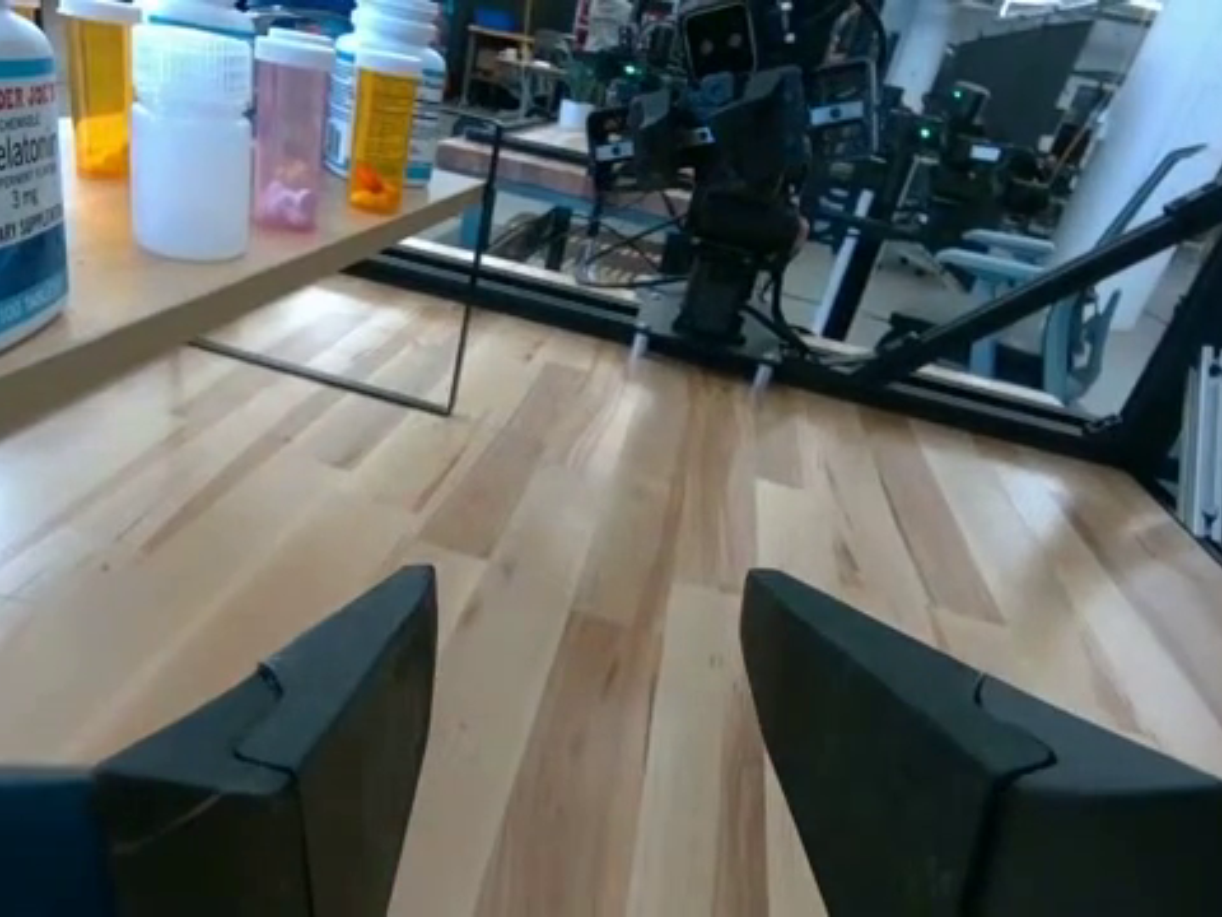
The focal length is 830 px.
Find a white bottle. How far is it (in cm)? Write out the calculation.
Location: (194, 64)
Edge pixels: (133, 142), (250, 142)
Apparent size = 250 − 133 = 117 px
Actual size ≈ 3.2 cm
Depth = focal length × actual size ÷ apparent size = 830 × 3.2 ÷ 117 = 22.7 cm
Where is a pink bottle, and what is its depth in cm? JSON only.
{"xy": [288, 59], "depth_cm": 27.3}
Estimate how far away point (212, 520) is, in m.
0.384
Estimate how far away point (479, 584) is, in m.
0.378
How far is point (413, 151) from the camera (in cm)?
39.8
